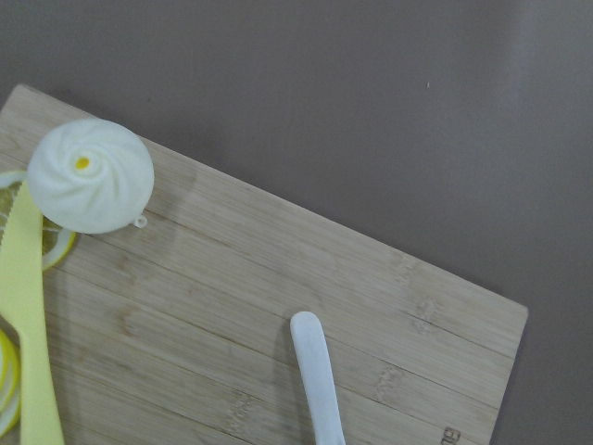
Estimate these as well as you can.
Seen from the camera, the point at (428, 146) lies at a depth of 0.29 m.
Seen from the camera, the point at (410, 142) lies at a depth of 0.28 m.
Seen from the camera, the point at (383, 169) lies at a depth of 0.28 m.
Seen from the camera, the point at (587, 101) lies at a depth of 0.31 m.
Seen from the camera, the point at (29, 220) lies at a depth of 0.22 m.
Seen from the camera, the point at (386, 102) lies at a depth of 0.29 m.
